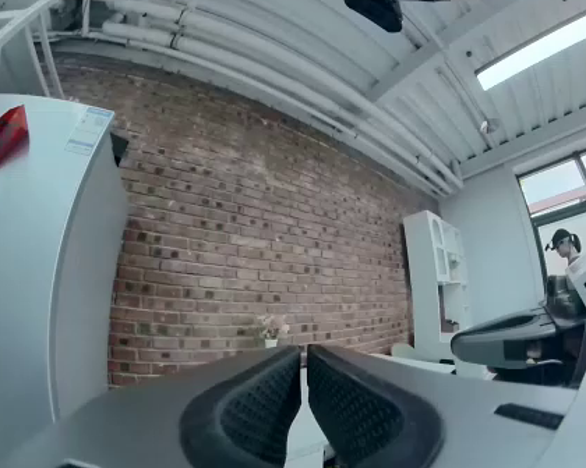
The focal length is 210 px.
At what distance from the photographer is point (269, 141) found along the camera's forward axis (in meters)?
1.491

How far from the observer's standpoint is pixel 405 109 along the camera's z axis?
6.315ft

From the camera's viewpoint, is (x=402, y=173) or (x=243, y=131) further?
(x=402, y=173)

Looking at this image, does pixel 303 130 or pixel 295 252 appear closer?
pixel 295 252

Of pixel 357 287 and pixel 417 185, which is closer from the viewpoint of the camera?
pixel 357 287

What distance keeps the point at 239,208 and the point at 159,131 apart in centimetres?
67.5

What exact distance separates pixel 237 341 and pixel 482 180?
3.524m

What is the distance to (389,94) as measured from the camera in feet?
5.267

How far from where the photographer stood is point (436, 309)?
1560 mm

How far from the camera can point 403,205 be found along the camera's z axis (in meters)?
2.271

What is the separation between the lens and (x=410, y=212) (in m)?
2.328

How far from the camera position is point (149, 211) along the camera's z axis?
37.94 inches

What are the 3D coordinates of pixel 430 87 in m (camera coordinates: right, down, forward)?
(1.334, -1.482, 1.628)

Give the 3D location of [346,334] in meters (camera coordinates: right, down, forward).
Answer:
(0.378, 0.719, 1.375)

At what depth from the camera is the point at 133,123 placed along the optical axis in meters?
1.007

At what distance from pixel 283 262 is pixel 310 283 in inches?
9.08

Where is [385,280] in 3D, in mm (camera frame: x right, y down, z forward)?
(826, 414, 1751)

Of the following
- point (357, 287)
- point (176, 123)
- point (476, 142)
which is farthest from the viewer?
point (476, 142)

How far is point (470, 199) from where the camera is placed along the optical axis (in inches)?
96.40

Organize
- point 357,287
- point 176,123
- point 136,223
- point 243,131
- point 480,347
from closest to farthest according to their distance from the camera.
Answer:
1. point 480,347
2. point 136,223
3. point 176,123
4. point 243,131
5. point 357,287

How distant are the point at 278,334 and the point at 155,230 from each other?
0.801m

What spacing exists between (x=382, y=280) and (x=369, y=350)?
608 millimetres

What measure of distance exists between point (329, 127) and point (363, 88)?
0.538 meters
